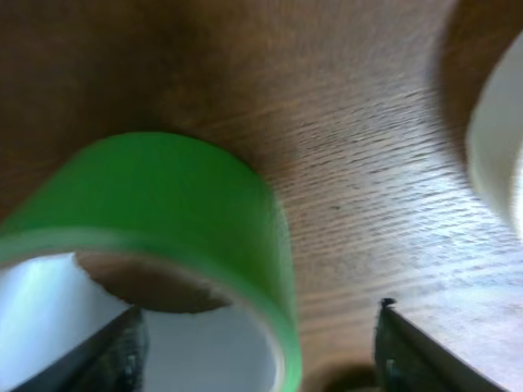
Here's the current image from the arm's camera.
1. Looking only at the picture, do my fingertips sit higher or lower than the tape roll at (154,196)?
lower
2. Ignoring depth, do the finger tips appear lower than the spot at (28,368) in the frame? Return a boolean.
false
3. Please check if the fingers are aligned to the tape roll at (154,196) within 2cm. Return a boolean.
false
